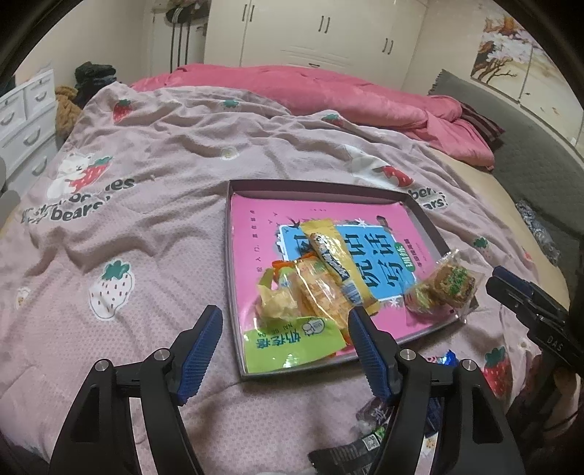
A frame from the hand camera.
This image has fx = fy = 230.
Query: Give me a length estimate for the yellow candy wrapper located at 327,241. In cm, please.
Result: approximately 11.8 centimetres
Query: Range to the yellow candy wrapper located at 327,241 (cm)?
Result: approximately 23.0 centimetres
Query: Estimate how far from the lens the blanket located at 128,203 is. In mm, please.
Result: approximately 227 millimetres
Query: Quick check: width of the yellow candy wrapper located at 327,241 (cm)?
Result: approximately 2.7 centimetres
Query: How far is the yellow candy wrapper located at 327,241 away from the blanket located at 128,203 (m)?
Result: approximately 0.245 metres
